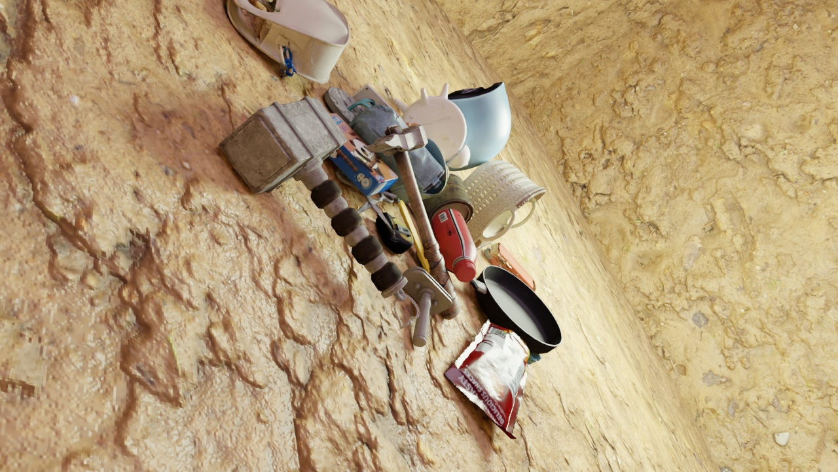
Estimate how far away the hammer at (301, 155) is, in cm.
77.7
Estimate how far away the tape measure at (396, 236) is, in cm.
94.8
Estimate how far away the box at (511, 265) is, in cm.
139.1
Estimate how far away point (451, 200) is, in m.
1.118
